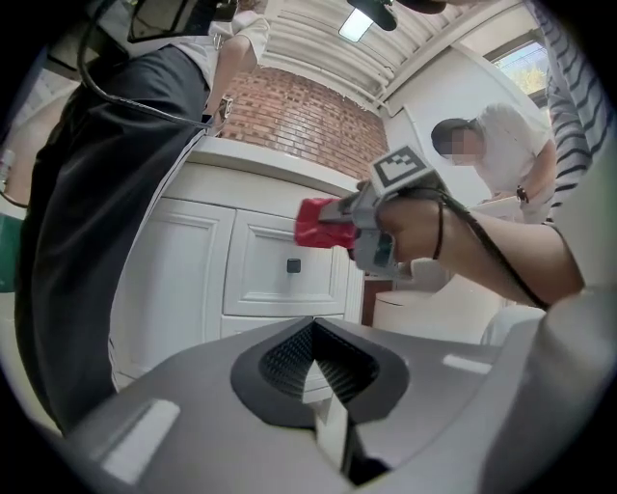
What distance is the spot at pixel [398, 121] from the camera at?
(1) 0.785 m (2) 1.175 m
(2)
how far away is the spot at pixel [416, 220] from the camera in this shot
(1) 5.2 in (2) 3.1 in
(1)
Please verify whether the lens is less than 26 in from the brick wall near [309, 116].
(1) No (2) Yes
(1)
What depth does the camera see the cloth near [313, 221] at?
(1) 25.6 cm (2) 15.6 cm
(1)
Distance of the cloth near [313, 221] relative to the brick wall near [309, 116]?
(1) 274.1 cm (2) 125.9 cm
(2)
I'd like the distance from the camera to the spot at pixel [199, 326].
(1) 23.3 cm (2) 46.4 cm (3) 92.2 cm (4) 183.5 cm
(1)
